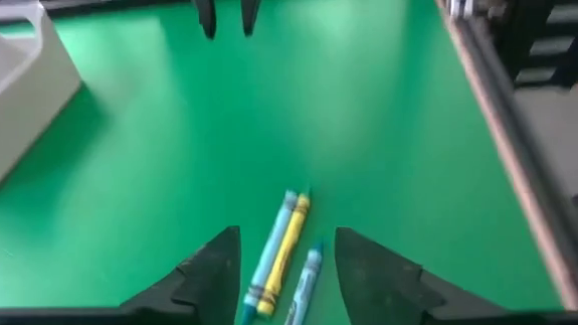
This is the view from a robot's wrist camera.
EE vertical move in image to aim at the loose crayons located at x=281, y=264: down
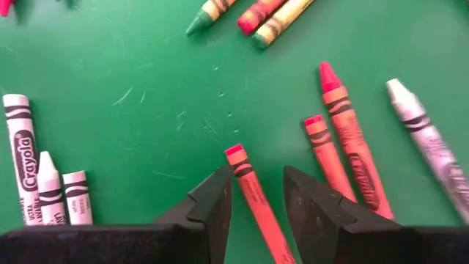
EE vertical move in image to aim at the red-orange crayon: down
